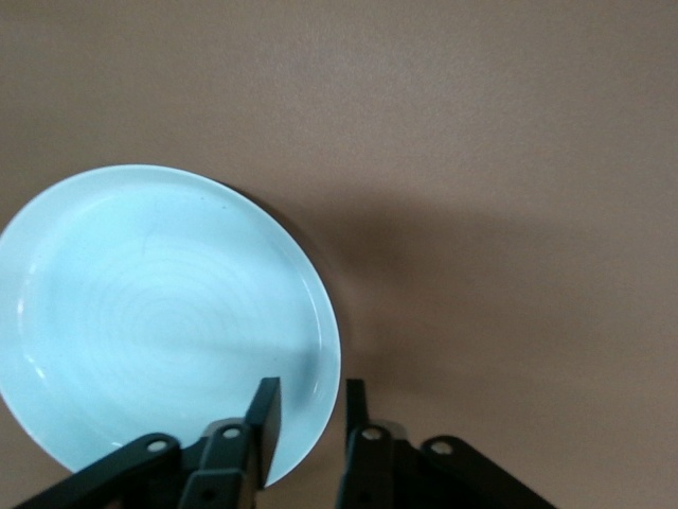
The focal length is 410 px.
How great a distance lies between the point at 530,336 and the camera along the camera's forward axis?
0.676ft

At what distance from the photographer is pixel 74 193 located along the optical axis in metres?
0.20

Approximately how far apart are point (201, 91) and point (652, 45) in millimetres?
198

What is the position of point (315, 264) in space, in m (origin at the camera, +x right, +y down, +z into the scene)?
(-0.013, 0.004, 0.206)

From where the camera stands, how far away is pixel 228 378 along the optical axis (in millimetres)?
224

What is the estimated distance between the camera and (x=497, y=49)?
17.7cm

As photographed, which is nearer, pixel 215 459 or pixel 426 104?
pixel 215 459

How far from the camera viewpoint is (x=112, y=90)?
0.638 feet

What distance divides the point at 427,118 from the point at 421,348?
0.11 m

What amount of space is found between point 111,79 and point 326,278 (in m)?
0.14

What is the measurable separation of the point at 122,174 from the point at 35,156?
0.05 m

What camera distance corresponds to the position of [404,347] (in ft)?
0.70

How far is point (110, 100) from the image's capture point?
7.71 inches

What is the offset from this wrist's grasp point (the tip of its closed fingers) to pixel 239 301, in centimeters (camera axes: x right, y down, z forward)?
(-4.2, -3.6, 5.0)

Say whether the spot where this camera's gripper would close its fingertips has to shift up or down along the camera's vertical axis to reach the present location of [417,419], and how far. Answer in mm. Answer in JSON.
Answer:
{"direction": "down", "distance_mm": 29}

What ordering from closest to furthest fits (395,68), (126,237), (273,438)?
(273,438) → (395,68) → (126,237)

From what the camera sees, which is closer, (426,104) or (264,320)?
(426,104)

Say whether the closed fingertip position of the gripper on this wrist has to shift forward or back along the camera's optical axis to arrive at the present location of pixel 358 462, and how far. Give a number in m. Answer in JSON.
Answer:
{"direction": "back", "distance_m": 0.060}

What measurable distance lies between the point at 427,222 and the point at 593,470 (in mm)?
165

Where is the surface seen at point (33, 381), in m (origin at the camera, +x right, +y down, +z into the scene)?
(-0.172, 0.070, 0.227)

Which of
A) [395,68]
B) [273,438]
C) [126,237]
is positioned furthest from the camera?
[126,237]

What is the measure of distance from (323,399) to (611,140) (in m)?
0.18

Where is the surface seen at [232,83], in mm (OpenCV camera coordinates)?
(-51, -80, 189)

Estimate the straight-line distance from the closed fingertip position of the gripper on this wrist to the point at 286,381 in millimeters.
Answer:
61

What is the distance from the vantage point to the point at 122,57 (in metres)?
0.19

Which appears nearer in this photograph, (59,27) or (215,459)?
(215,459)

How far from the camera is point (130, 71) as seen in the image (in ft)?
0.63
